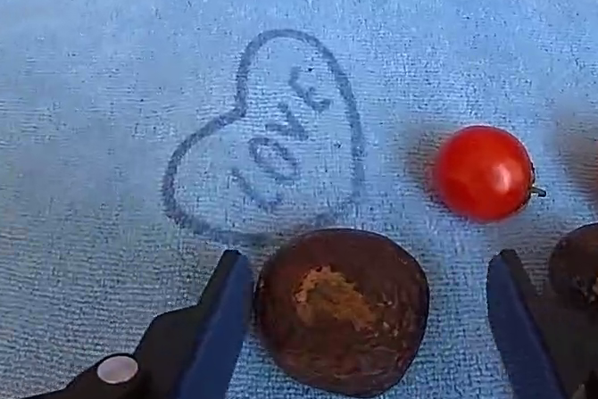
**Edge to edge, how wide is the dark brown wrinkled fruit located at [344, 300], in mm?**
38mm.

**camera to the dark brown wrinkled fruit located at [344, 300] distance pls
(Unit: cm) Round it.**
11cm.

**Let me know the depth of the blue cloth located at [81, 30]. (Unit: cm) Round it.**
18cm.

